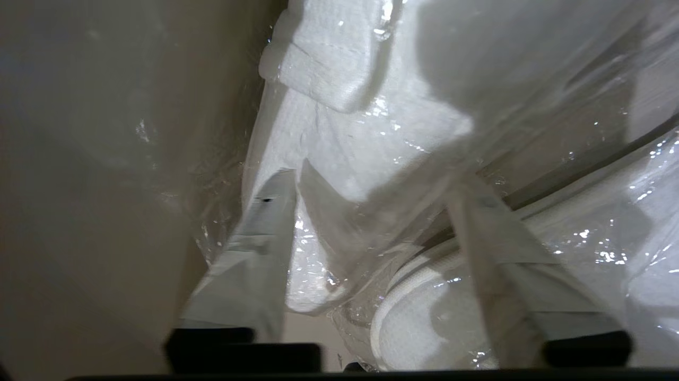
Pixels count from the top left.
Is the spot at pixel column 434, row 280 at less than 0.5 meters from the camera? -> Yes
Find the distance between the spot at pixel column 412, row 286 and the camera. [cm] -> About 19.5 centimeters
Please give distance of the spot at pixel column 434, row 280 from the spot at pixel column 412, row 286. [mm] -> About 14 millimeters
